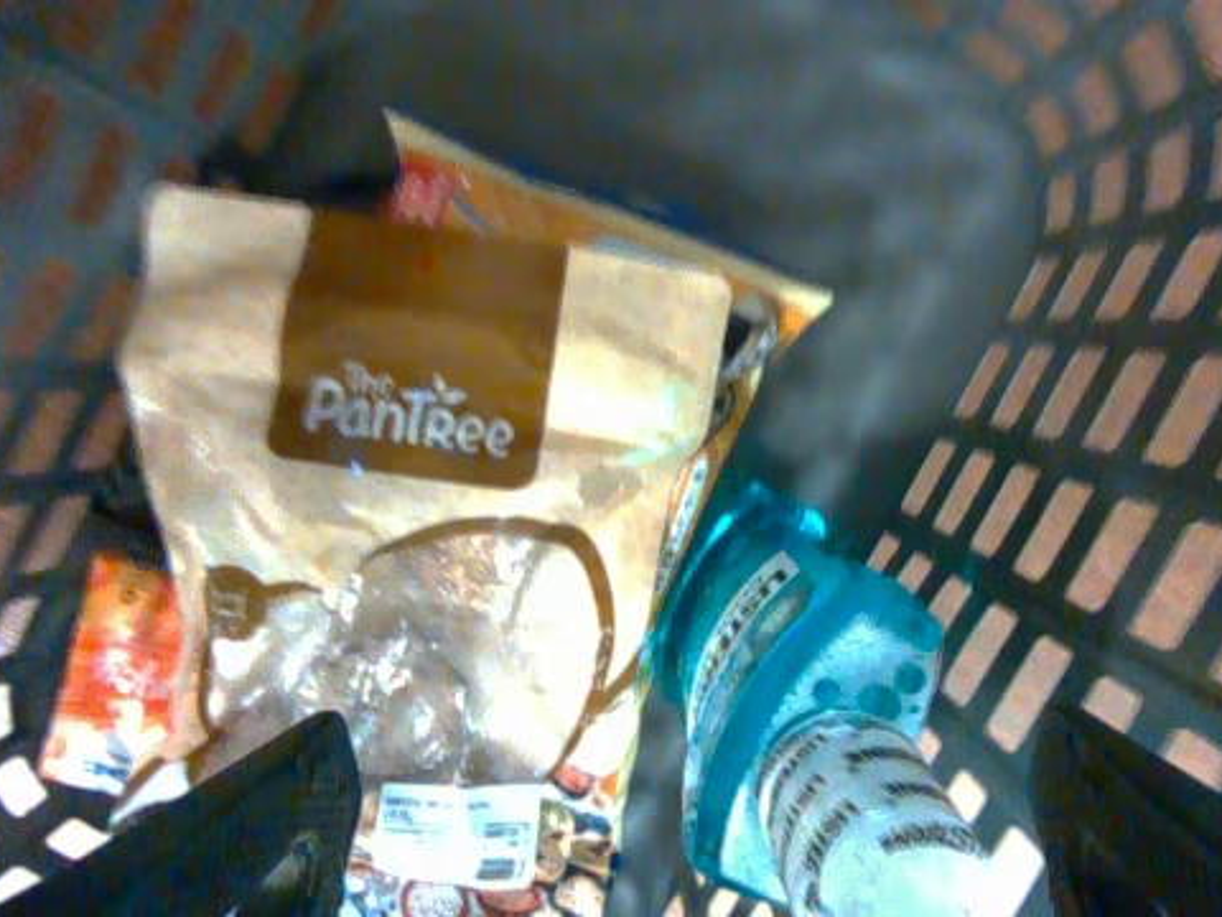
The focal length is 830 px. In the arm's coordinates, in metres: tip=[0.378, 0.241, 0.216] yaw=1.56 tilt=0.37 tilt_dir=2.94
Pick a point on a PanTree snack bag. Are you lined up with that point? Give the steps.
PanTree snack bag: pixel (434, 510)
Spot straight below the gripper: (657, 529)
Offset right in the picture: about -0.060 m
Offset up in the picture: about 0.008 m
Picture right, in the arm's axes = (cos(yaw), sin(yaw)) = (cos(1.56), sin(1.56)) = (0.011, 1.000)
Picture up, in the arm's axes = (-sin(yaw), cos(yaw)) = (-1.000, 0.011)
Move = offset right * picture right + offset up * picture up = -0.060 * (0.011, 1.000) + 0.008 * (-1.000, 0.011) = (-0.009, -0.060) m
Goal = tip + move = (0.378, 0.241) + (-0.009, -0.060) = (0.369, 0.181) m
Distance to move = sqrt((-0.009)^2 + (-0.060)^2) = 0.061 m
Lined up (within 0.02 m)? 0.061 >= 0.02, so no
